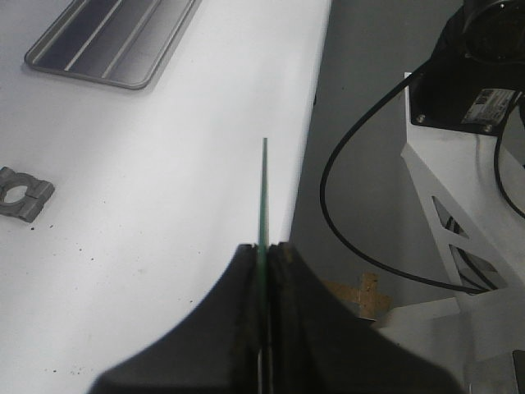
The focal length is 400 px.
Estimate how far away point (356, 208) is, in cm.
121.5
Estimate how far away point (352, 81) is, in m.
1.481
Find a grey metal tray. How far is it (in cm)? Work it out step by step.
Pixel: (104, 41)
Endpoints: (34, 44), (175, 44)
Size in pixels = 175 − 34 = 141 px
Real size ≈ 16.0 cm
Distance from the camera = focal length × real size ÷ size in pixels = 400 × 16.0 ÷ 141 = 45.4 cm
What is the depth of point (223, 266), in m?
0.335
